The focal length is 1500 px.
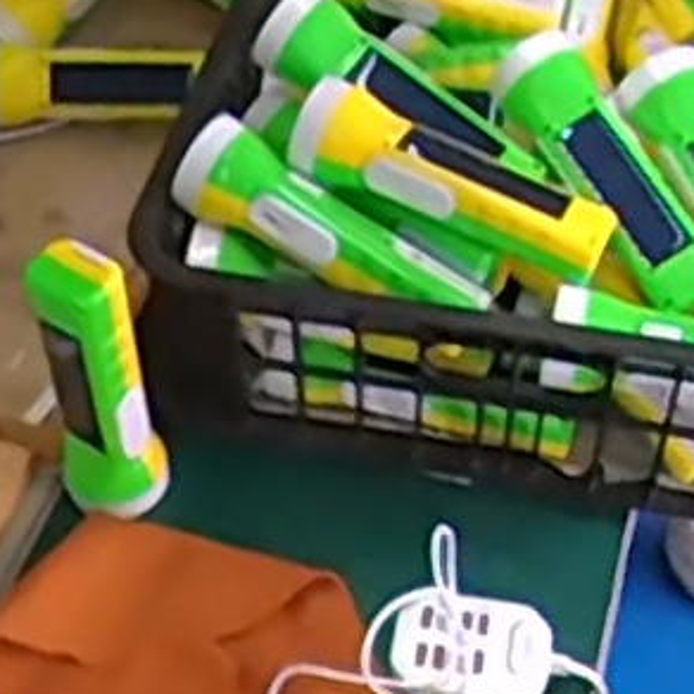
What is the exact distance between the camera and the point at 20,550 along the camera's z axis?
0.81m

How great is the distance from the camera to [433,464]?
0.83 metres

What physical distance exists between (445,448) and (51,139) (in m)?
0.36

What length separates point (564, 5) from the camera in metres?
1.01

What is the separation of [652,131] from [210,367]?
281mm

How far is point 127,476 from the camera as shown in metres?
0.79

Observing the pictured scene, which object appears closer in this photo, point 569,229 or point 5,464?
point 569,229

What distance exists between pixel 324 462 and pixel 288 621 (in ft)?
0.42

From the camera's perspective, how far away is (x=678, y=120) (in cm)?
84.7

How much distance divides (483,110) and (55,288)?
27.5 cm

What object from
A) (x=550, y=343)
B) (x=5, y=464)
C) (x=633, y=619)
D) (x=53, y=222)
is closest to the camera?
(x=550, y=343)

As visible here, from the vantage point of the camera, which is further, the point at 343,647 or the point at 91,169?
the point at 91,169

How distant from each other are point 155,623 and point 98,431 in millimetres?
101

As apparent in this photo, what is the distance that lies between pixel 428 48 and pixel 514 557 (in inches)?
13.70

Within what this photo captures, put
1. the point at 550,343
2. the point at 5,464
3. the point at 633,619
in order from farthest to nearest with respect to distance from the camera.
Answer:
the point at 633,619 → the point at 5,464 → the point at 550,343

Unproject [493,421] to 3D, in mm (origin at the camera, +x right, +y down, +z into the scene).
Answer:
(79, 40, 802)

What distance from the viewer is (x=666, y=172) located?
0.81 meters

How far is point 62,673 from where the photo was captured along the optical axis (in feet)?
2.43

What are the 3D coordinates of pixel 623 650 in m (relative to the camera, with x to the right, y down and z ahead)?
(0.312, 0.341, 1.680)

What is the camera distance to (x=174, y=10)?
1105mm

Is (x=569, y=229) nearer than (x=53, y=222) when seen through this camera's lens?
Yes

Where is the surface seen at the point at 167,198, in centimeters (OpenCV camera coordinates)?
(-9.2, -7.7, 77.9)

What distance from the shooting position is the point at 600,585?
2.745 ft
